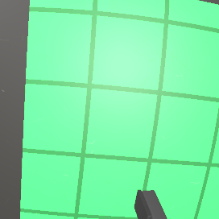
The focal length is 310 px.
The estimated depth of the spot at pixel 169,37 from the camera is 226 mm.
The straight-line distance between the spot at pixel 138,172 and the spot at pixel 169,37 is 106 mm.
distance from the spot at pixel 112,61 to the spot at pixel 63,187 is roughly 105 mm
